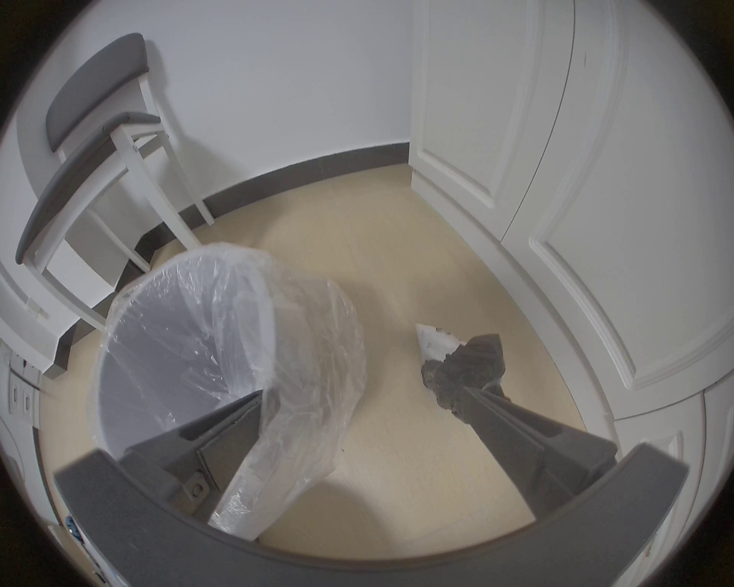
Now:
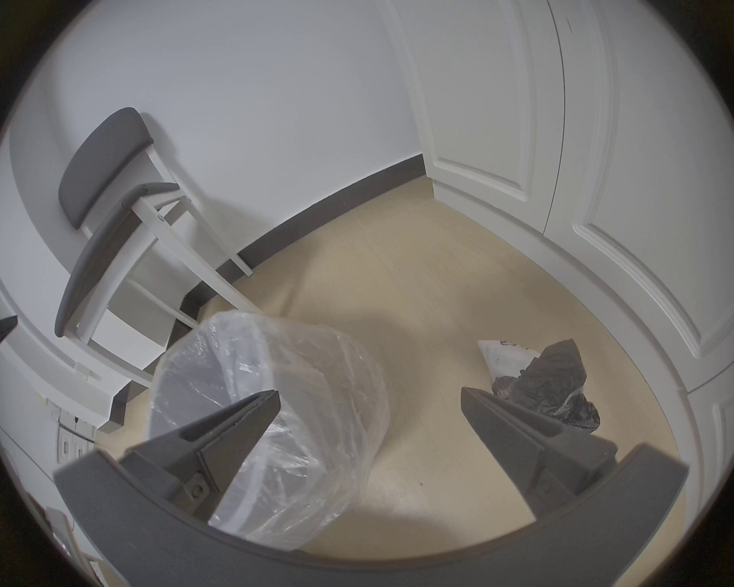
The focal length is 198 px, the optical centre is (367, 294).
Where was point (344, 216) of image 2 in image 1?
[318, 184]
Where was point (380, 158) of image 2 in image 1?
[368, 135]
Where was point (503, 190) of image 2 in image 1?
[474, 193]
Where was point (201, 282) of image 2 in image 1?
[161, 223]
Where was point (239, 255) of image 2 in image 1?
[204, 201]
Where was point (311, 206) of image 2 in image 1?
[288, 166]
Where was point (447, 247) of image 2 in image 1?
[409, 234]
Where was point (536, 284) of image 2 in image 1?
[483, 286]
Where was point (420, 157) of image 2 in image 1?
[406, 145]
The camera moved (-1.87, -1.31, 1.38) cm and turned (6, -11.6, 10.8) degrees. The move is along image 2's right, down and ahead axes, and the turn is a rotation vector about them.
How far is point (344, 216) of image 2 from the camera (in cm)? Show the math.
In image 1: (318, 184)
Lens distortion: too large to triangulate
Depth by eye ≈ 74.0 cm
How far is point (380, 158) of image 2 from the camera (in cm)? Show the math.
In image 1: (368, 135)
Lens distortion: too large to triangulate
Depth by eye ≈ 65.5 cm
